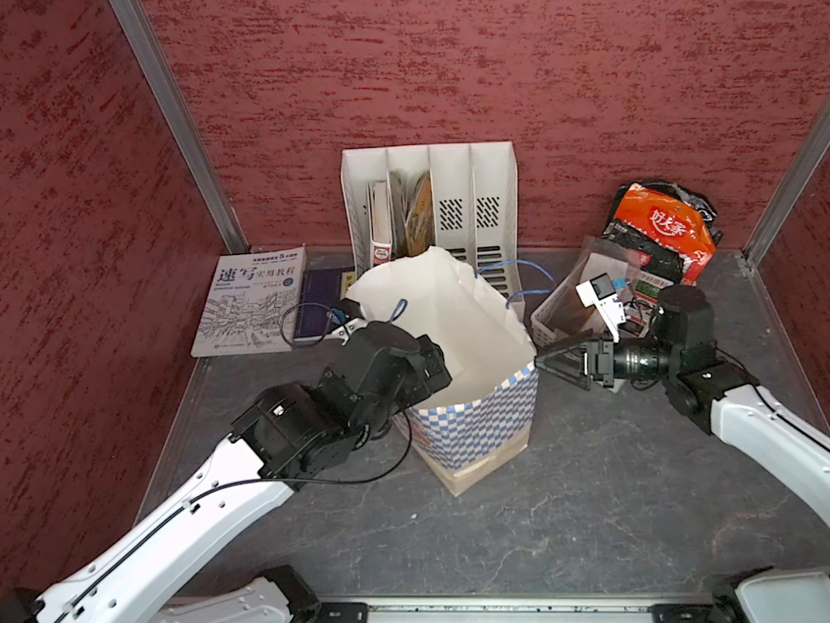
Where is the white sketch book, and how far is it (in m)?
(253, 301), 1.117 m
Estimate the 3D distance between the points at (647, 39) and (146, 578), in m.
0.970
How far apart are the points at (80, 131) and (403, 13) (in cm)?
50.7
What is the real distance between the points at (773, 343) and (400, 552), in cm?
84.2
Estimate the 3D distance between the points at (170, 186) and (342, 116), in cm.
34.2
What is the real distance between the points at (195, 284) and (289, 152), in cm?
32.9
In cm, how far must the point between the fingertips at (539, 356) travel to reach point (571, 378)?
7.8
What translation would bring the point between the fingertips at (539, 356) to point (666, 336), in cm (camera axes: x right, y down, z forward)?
14.8, -3.3, -8.0
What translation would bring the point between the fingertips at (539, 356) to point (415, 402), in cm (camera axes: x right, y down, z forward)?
-16.0, 4.0, -13.0
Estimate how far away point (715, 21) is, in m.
0.875
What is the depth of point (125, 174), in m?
0.869
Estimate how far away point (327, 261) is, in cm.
121.2
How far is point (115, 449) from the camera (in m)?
0.849
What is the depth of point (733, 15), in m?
0.869
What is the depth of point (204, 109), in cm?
100.3
